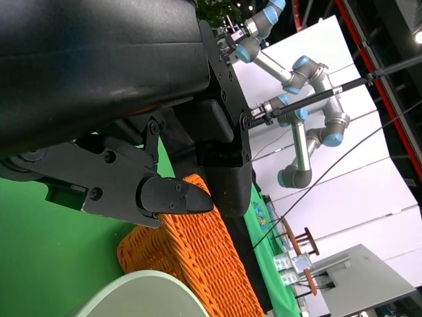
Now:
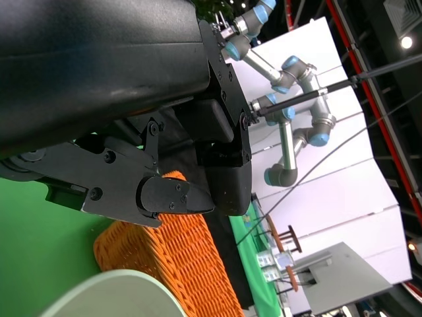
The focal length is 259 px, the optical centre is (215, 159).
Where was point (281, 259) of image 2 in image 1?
[298, 262]
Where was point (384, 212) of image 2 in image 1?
[402, 213]
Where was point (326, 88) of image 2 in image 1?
[341, 86]
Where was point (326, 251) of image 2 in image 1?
[344, 253]
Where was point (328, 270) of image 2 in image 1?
[347, 273]
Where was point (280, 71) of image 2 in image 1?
[291, 72]
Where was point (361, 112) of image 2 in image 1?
[375, 110]
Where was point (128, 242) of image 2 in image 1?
[153, 246]
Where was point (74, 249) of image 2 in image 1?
[99, 254]
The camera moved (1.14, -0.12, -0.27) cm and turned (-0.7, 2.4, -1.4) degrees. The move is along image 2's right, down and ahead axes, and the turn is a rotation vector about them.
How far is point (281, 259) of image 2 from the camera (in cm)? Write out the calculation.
Match in image 1: (298, 262)
Lens distortion: small
With the camera's turn undone = (298, 262) rotated by (0.7, -2.4, 1.4) degrees = (283, 259)
Disparity in x = 283 - 281 = 2 px, too small to triangulate
Depth by eye: about 94.3 cm
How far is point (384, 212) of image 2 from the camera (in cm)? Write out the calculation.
Match in image 1: (402, 213)
Lens distortion: small
With the camera's turn undone = (402, 213) rotated by (0.7, -2.4, 1.4) degrees = (384, 213)
Disparity in y = 213 - 212 = 1 px, too small to triangulate
Depth by eye: about 197.3 cm
